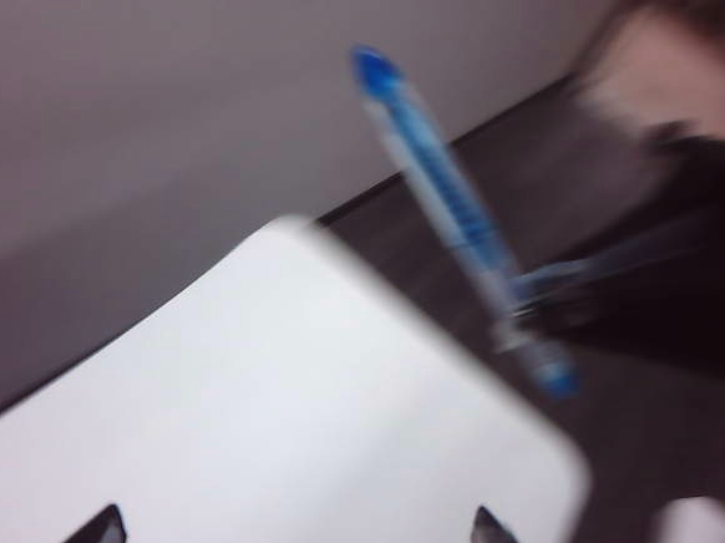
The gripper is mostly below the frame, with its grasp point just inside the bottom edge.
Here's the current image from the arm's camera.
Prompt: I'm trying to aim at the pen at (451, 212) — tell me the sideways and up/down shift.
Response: right: 3.8 centimetres, then up: 2.1 centimetres

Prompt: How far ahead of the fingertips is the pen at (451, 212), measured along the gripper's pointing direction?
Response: ~9.4 centimetres

